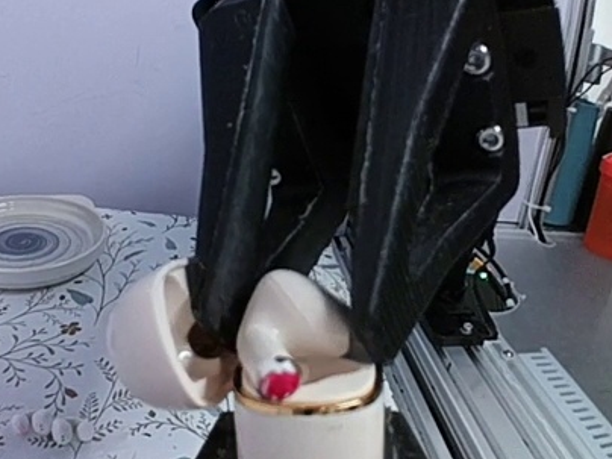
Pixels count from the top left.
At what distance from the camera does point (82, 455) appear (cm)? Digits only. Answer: 28.0
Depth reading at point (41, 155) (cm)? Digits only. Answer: 63.6
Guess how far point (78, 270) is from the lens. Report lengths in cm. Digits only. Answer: 45.8
